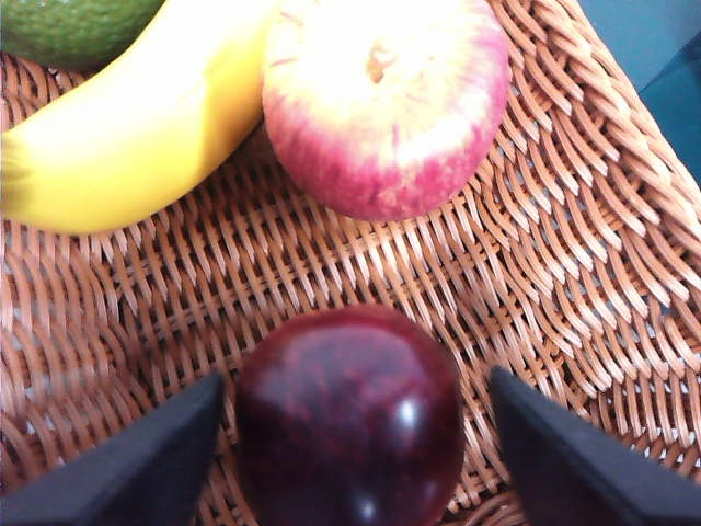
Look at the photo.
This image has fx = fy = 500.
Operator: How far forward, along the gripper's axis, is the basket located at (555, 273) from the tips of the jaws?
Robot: Approximately 47 millimetres.
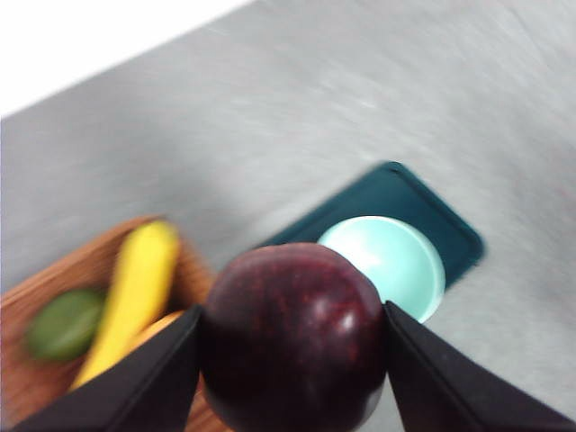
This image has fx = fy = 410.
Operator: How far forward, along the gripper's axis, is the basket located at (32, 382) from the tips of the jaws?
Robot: Approximately 180 millimetres.
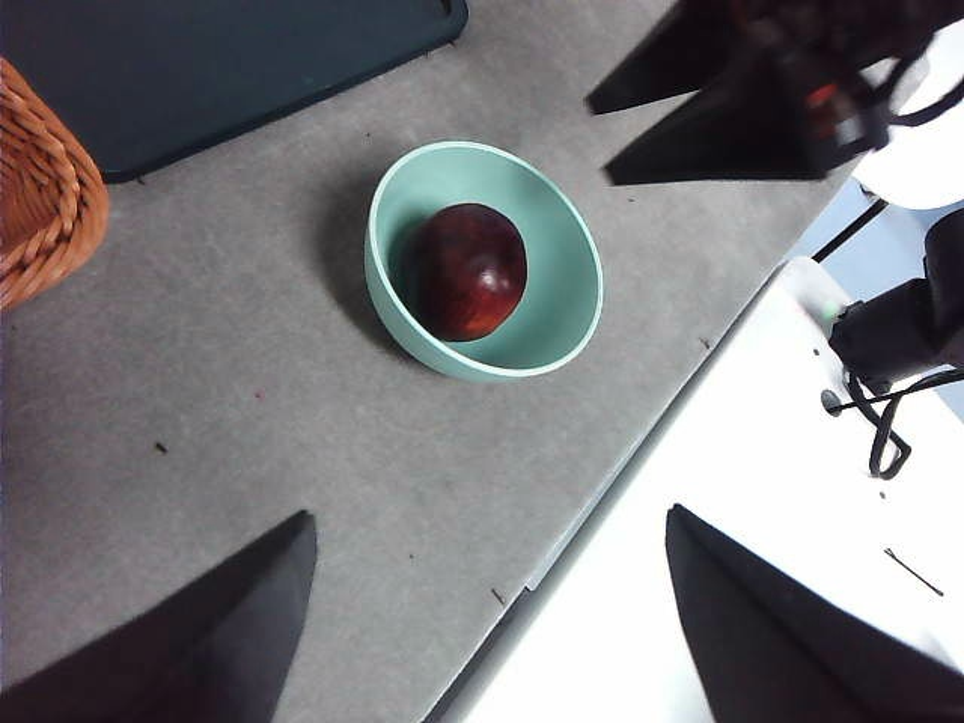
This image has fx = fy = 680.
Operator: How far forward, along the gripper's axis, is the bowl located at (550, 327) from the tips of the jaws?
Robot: Approximately 228 millimetres.
